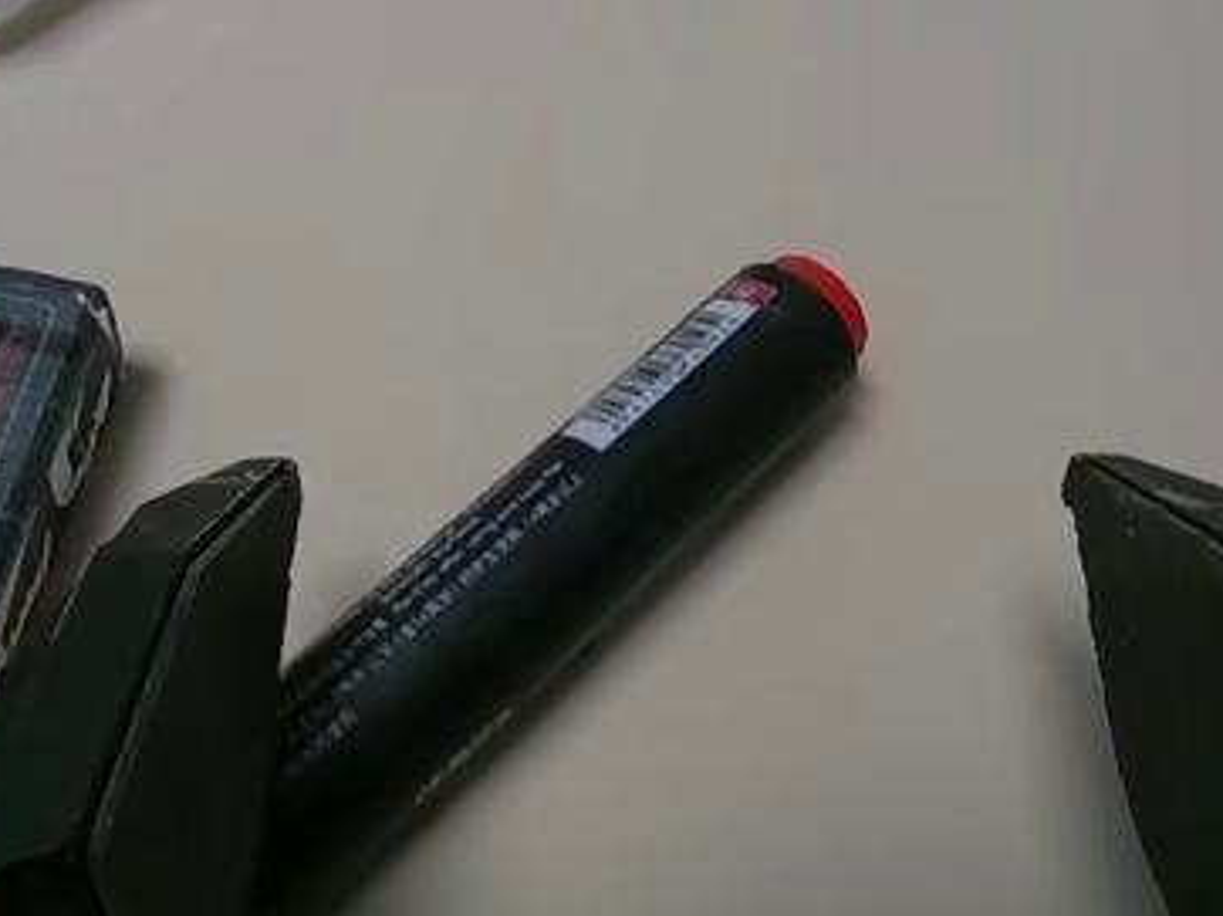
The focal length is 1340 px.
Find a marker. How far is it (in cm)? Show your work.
Location: (434, 664)
Edges: (460, 519), (584, 648)
Span in the image = √((584 - 460)² + (648 - 519)²) = 179 px
Physical span ≈ 1.8 cm
Depth = focal length × physical span / span in the image = 1340 × 1.8 / 179 = 13.5 cm
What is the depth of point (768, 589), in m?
0.146
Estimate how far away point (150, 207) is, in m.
0.159
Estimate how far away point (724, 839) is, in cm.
13.2
